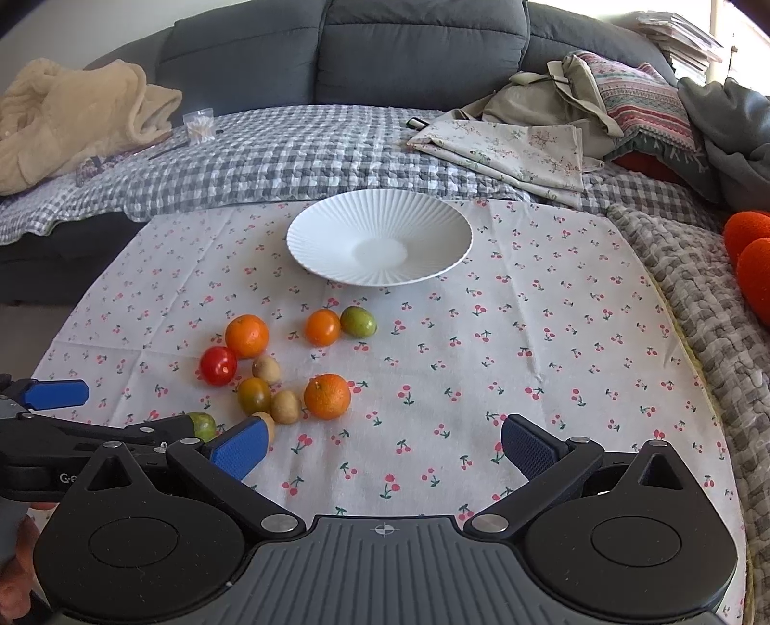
Which way should the wrist camera pan, left or right, to push the cherry-print cloth @ column 549, row 326 out of the image soonest? Answer in JSON. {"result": "left"}
When adding a border on one side to centre the cherry-print cloth @ column 549, row 326, which side is left without a border, left or right? Answer in JSON. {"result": "left"}
